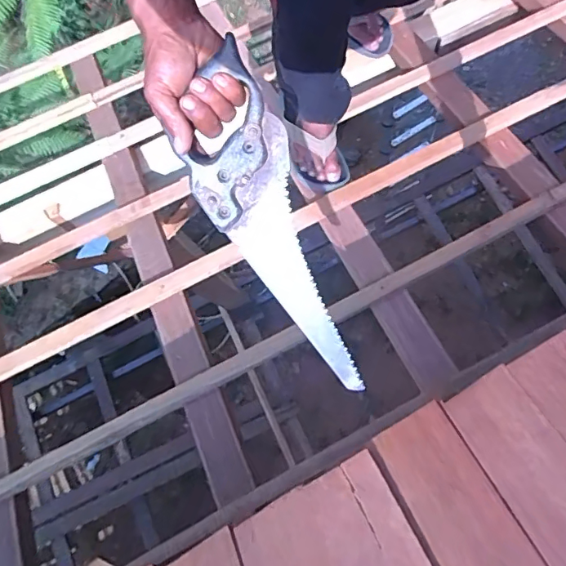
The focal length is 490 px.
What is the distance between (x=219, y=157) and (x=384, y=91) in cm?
77.8

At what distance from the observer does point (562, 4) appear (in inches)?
42.84

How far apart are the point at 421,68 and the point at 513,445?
0.878 meters

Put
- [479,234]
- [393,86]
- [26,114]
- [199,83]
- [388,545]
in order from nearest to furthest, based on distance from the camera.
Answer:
[199,83] < [388,545] < [479,234] < [393,86] < [26,114]

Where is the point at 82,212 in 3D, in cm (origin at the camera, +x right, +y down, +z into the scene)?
(-50.0, -19.0, 124.8)

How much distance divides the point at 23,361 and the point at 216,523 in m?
0.480

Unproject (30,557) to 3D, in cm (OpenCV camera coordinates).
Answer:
(-40.9, 43.1, 91.7)

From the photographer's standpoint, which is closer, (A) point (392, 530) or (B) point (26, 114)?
(A) point (392, 530)

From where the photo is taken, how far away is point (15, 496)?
3.051 ft

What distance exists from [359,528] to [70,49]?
1.375 m

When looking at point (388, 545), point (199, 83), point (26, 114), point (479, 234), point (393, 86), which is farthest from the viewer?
point (26, 114)

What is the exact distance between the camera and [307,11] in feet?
1.940

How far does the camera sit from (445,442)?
20.45 inches

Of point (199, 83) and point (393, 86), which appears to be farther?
point (393, 86)

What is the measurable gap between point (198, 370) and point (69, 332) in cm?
26.2

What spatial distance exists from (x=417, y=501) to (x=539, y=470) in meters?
0.117

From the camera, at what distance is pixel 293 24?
1.970ft

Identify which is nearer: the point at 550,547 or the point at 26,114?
the point at 550,547

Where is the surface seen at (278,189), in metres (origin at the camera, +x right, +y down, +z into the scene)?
(-0.004, -0.099, 0.491)

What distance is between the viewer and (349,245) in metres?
0.968

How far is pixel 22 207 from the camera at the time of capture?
3.964 ft

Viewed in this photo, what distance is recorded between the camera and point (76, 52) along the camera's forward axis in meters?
1.325

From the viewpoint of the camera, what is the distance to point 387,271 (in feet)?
3.002
